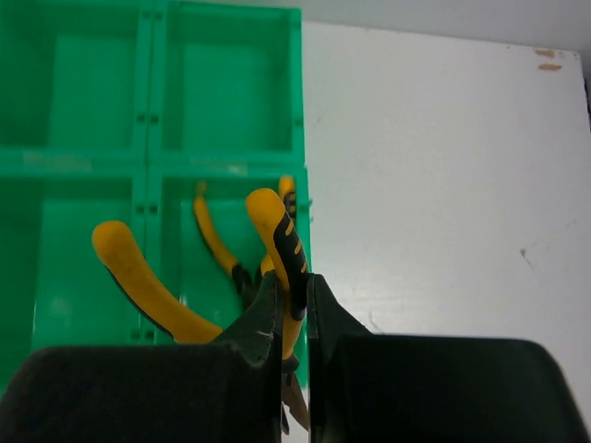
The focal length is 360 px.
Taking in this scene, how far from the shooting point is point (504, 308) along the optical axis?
1.241 ft

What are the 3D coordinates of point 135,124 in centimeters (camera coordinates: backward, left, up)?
(-26.8, 12.2, 7.4)

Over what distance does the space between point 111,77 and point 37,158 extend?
5.13 inches

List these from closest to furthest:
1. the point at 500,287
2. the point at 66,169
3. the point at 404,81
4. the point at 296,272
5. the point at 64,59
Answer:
the point at 296,272, the point at 66,169, the point at 64,59, the point at 500,287, the point at 404,81

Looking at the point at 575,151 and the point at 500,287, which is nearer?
the point at 500,287

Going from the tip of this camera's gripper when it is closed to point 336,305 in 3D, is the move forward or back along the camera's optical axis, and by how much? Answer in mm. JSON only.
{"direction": "back", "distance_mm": 42}

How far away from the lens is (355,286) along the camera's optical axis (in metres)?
0.359

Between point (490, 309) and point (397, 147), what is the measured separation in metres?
0.197

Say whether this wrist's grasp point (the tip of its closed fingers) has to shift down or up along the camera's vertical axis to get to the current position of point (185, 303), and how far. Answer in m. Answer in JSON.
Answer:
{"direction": "down", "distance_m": 0.046}

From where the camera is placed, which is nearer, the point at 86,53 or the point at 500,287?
the point at 86,53

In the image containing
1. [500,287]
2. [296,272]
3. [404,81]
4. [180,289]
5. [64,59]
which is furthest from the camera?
[404,81]

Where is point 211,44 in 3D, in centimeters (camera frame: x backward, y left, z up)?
(-36.6, 8.9, 18.2)

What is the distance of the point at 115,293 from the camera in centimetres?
32.3

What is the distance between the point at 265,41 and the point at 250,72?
1.34 inches

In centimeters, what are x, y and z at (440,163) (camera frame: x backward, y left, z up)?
(-39.9, -15.5, 6.6)

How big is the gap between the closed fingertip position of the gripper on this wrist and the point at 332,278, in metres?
0.213

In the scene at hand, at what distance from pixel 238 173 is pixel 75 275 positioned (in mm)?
176

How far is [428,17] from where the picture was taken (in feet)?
1.306

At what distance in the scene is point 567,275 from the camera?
1.303ft

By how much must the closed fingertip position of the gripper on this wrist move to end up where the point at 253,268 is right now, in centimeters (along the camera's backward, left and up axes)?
(-18.7, 4.1, -1.7)

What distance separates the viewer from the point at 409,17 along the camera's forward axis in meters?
0.398

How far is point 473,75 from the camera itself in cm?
42.7

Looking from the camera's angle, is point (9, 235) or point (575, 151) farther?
point (575, 151)

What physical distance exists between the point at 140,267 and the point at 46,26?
0.322m

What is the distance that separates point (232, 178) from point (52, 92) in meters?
0.205

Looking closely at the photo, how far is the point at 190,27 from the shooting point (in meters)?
0.344

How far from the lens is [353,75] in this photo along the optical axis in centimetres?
40.2
